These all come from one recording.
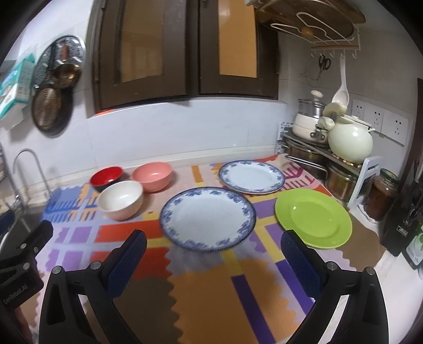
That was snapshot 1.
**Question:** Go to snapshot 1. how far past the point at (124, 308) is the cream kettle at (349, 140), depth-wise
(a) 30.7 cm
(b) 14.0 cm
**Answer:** (b) 14.0 cm

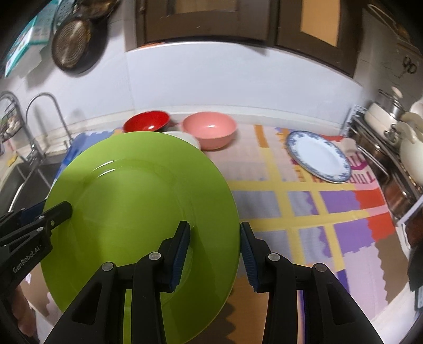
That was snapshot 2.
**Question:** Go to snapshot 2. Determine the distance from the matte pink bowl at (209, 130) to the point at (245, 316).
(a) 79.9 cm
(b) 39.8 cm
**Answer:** (b) 39.8 cm

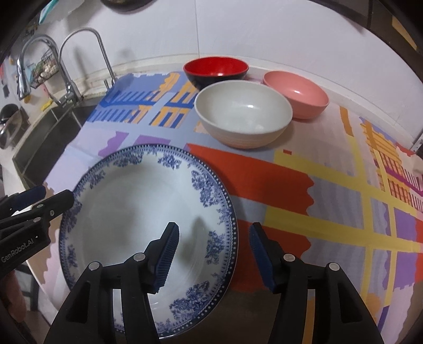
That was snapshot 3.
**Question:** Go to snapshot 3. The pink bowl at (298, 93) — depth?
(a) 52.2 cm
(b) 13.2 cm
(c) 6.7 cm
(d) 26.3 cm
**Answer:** (d) 26.3 cm

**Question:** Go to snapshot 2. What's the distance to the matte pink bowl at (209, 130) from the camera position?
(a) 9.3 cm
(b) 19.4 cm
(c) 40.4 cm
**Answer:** (c) 40.4 cm

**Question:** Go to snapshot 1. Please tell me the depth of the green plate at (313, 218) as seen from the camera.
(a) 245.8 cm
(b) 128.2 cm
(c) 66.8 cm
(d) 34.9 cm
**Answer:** (d) 34.9 cm

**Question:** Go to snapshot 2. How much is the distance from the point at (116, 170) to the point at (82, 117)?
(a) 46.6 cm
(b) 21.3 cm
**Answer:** (a) 46.6 cm

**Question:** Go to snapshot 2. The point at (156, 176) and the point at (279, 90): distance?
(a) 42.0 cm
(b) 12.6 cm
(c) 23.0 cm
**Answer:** (a) 42.0 cm

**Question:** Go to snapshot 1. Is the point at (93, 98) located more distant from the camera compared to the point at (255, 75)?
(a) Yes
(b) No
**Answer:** (b) No

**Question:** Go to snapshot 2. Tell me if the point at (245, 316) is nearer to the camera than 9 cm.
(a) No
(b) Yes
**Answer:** (a) No

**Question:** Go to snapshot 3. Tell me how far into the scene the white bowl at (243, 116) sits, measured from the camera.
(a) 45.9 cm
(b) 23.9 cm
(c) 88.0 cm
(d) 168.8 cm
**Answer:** (b) 23.9 cm

